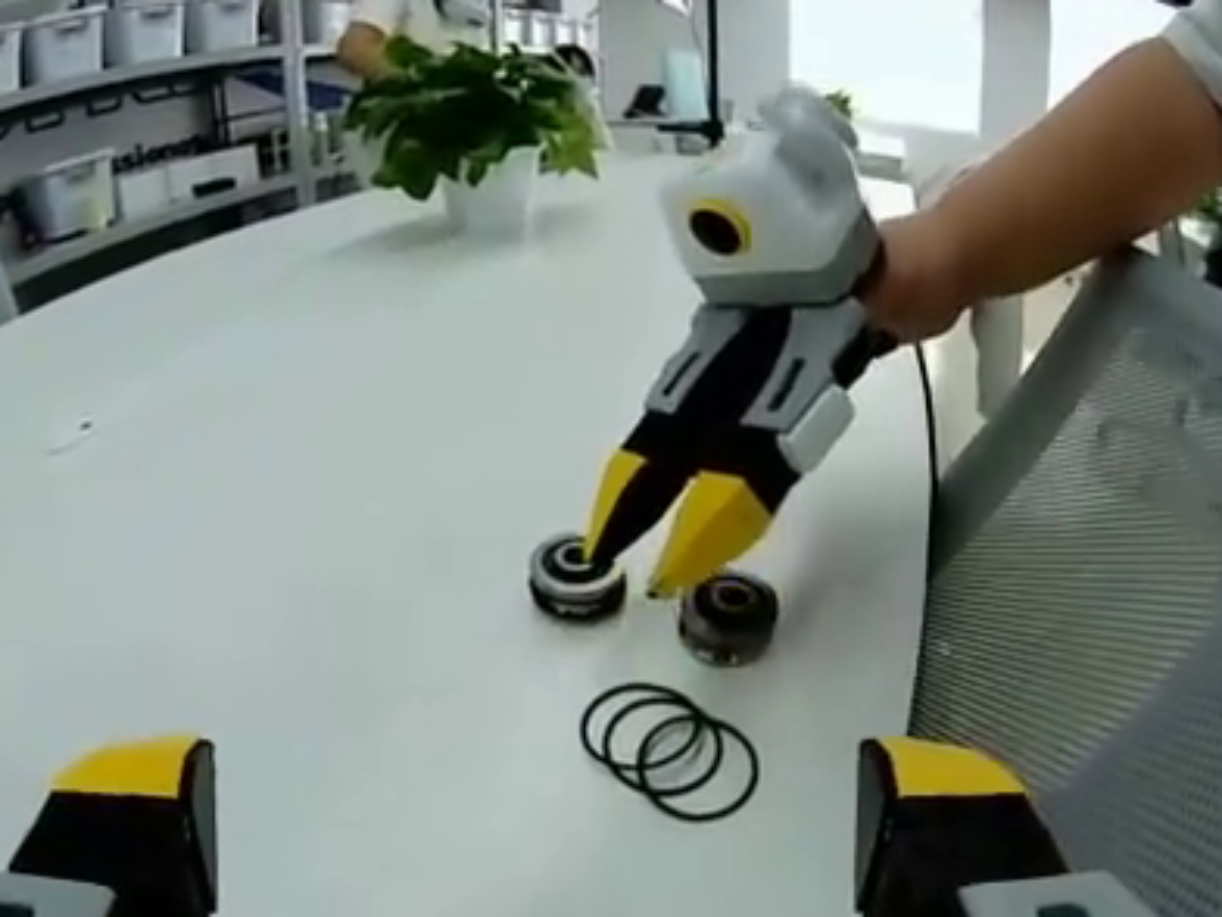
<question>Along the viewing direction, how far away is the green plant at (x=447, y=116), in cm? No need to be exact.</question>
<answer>79 cm</answer>
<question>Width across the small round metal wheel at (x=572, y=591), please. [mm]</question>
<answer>40 mm</answer>
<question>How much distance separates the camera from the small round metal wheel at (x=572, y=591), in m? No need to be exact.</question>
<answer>0.27 m</answer>
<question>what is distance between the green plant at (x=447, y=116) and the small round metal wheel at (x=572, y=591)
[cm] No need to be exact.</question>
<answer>74 cm</answer>
